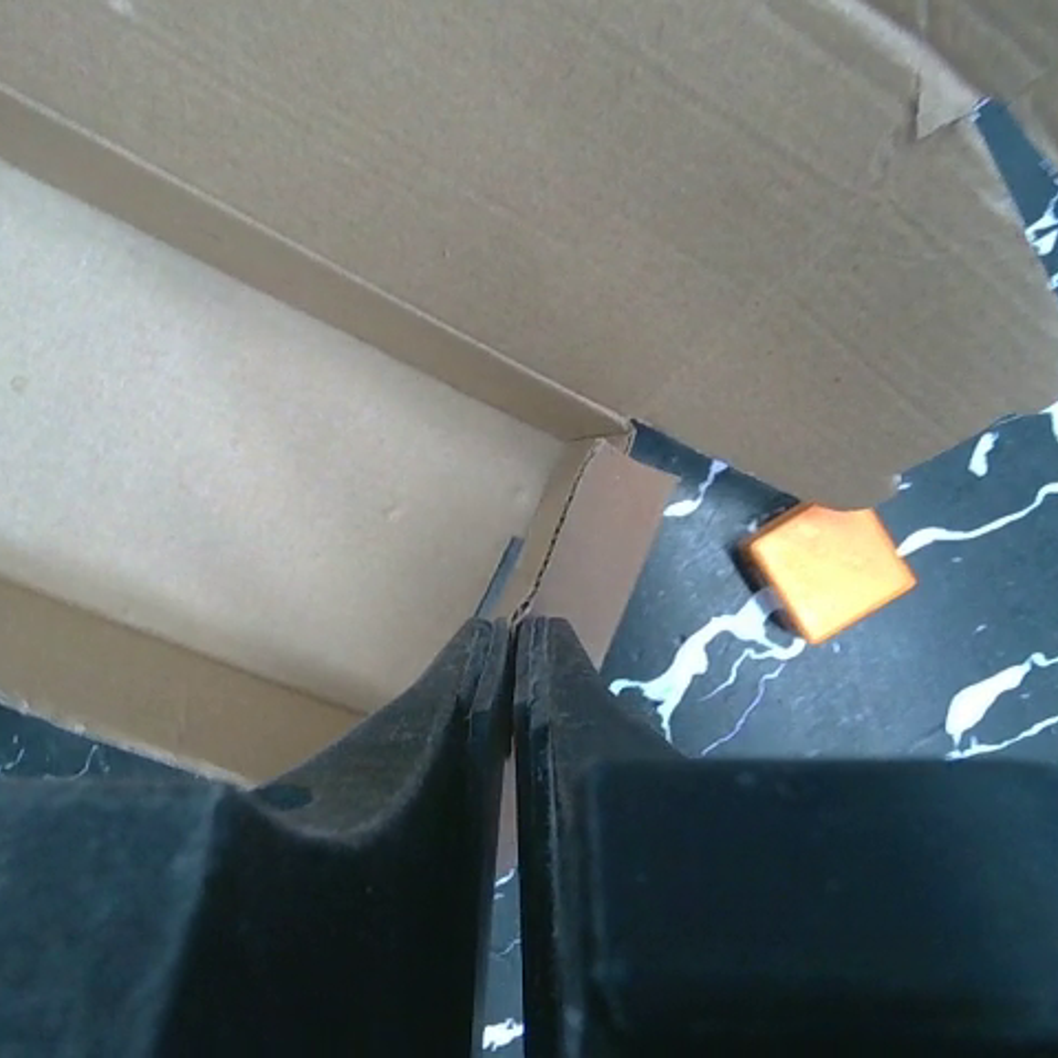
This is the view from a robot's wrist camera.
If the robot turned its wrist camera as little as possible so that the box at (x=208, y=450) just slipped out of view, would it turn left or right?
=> right
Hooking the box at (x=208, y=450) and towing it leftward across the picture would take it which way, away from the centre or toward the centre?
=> away from the centre
